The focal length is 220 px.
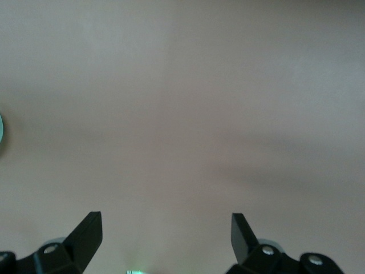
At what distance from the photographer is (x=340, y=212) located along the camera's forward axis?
0.583 meters

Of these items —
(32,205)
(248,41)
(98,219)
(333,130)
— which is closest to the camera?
(98,219)

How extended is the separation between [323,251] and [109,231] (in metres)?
0.613

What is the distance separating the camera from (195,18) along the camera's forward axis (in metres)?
0.487

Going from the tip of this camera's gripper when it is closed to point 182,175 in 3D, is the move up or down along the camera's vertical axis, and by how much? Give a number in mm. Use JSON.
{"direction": "down", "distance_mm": 39}

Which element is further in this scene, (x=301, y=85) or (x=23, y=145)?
(x=23, y=145)

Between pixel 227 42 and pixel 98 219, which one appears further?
pixel 227 42

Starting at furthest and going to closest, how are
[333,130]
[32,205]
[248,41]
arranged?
[32,205] → [333,130] → [248,41]

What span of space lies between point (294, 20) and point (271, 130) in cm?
24.7

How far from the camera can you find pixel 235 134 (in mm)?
547

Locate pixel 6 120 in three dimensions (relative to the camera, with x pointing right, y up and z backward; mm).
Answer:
(-466, 45, -574)

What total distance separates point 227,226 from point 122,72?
1.610ft

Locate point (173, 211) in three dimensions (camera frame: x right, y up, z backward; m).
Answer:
(-0.029, -0.204, -0.612)

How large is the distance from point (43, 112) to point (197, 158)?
0.415 meters

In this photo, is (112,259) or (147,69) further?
(112,259)

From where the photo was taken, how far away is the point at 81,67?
20.84 inches

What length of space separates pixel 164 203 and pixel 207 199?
121mm

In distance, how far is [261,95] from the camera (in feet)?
1.709

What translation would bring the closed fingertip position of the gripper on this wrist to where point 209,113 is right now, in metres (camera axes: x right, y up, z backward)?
(0.073, 0.119, -0.374)

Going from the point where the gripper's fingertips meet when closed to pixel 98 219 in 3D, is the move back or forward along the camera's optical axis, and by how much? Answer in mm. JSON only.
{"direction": "back", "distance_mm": 19}

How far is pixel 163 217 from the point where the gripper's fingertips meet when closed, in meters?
0.485

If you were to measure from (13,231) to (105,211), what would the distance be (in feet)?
0.995

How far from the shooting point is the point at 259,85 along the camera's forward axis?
0.515m

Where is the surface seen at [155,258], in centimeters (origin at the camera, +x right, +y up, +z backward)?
(-8.5, -36.2, -65.6)

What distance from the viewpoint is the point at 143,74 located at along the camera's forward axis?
0.524 meters

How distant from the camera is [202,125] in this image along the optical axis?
21.51 inches

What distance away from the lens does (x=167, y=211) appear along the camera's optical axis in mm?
614
